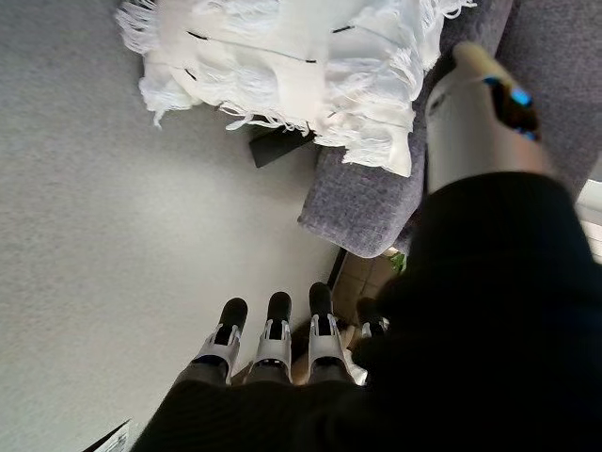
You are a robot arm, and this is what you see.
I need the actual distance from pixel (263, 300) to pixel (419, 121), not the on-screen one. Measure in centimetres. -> I'd say 66.3 centimeters.
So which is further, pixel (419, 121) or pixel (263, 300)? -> Pixel (263, 300), it's more distant.
